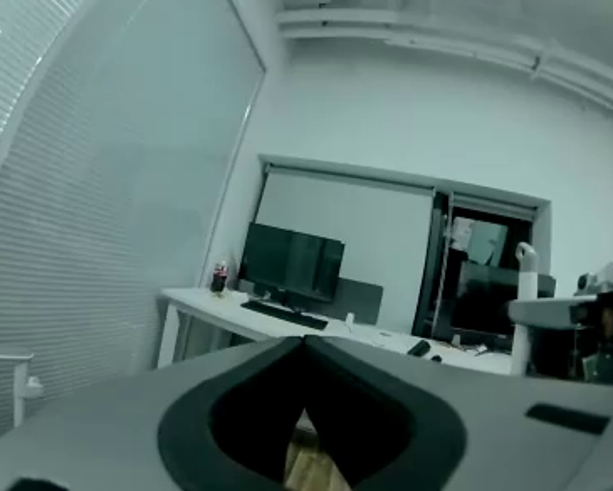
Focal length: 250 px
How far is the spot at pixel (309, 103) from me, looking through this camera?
Approx. 1.76 m
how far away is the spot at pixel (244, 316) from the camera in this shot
Approx. 1.09 m
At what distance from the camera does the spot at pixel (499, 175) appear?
Approx. 1.44 m
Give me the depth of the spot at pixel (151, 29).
Approx. 0.70 m
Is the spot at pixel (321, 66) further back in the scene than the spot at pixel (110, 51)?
Yes
